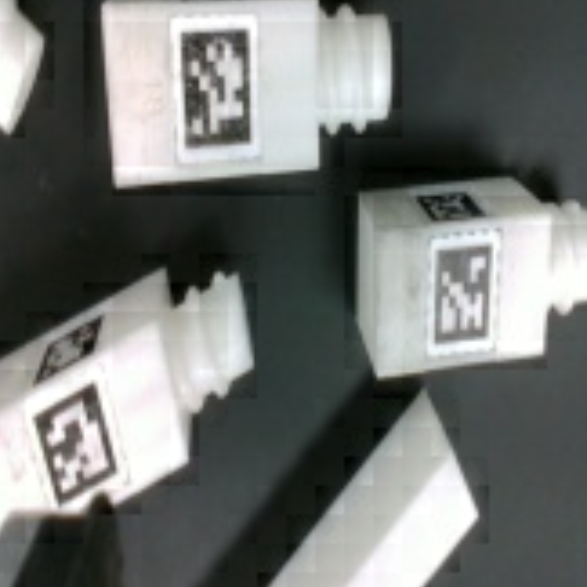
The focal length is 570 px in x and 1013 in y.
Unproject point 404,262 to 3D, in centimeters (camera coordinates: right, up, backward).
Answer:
(3.7, 0.6, -19.1)

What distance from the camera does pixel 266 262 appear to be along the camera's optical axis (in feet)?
0.710

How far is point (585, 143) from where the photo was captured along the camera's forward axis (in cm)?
22.4

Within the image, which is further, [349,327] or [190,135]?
[349,327]

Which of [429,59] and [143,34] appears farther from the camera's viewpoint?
[429,59]

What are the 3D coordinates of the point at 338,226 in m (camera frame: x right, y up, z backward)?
(0.017, 0.014, -0.217)

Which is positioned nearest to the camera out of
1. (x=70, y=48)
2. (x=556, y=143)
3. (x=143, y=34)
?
(x=143, y=34)

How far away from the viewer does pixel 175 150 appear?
17.3cm

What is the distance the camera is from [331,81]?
18.0cm

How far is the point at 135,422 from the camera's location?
0.189 m

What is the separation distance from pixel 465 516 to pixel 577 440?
0.073 m

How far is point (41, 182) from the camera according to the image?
200 millimetres

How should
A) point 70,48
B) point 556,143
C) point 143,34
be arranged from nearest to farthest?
point 143,34 < point 70,48 < point 556,143

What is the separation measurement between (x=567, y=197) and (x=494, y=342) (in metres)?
0.057

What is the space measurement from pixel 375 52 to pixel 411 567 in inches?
4.25

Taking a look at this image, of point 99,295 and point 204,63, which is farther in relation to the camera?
point 99,295

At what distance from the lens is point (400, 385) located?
0.768ft

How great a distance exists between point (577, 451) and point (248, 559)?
14.8cm

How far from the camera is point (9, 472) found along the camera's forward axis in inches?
7.32

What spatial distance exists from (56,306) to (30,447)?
1.35 inches

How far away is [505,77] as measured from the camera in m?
0.214

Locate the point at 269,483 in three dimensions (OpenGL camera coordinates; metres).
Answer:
(-0.009, -0.043, -0.235)
